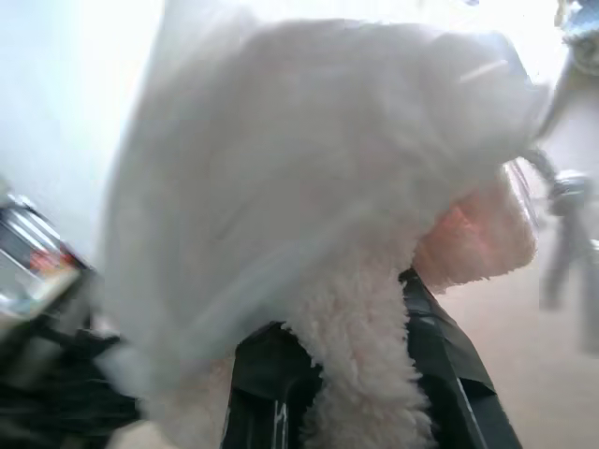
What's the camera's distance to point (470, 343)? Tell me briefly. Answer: I'd estimate 6.1 centimeters.
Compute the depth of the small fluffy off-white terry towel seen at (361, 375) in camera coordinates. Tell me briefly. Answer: I'd estimate 5.7 centimeters.
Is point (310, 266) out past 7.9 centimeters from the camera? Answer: no
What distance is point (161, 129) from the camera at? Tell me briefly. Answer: It's 8.4 centimeters away.
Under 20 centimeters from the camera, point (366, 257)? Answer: yes
